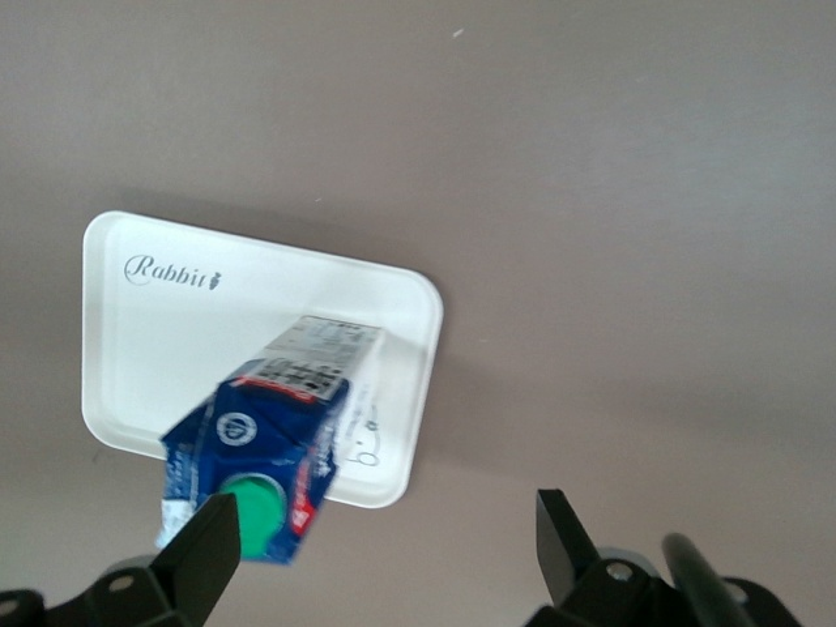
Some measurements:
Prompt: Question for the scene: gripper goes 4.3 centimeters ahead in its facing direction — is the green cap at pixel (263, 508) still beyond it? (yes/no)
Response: Yes.

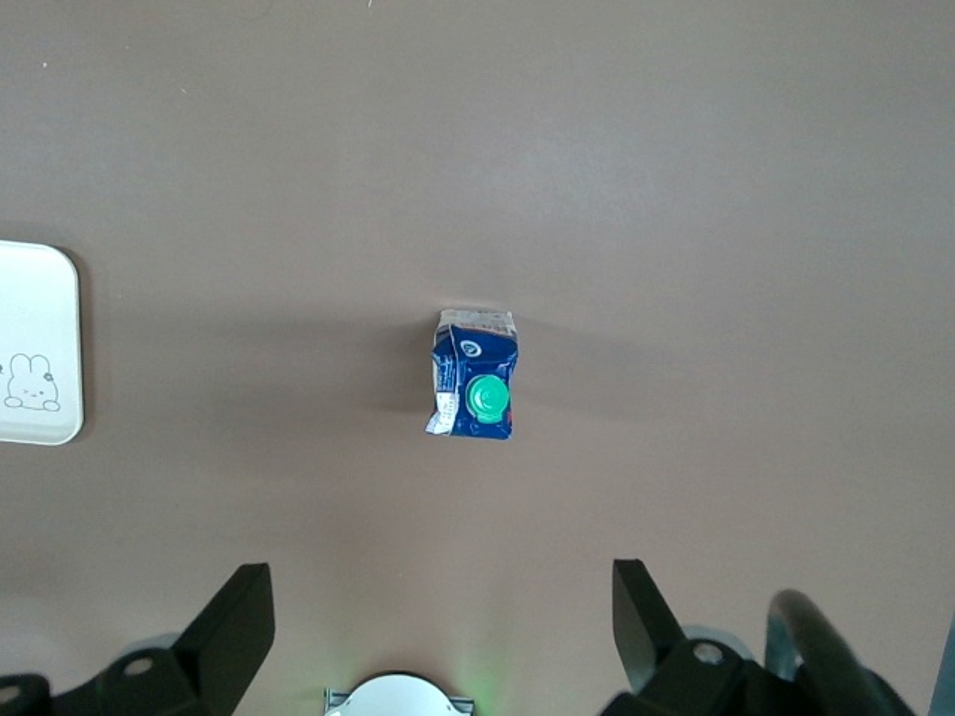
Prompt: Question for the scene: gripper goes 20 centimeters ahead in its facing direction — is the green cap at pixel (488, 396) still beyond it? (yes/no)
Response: Yes.

